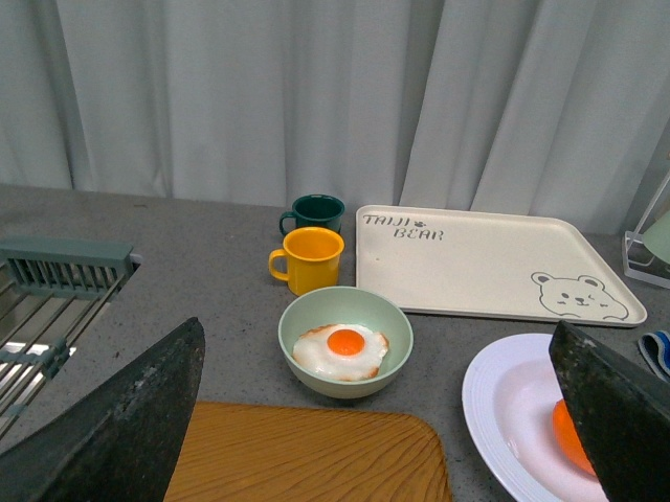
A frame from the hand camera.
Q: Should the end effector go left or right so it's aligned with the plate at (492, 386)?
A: right
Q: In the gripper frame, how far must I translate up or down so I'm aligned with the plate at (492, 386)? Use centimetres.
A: 24.5 centimetres down
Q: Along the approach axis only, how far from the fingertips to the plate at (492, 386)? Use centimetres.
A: about 20.9 centimetres
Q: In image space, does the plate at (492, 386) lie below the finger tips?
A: yes
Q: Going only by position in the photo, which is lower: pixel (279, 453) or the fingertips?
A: pixel (279, 453)
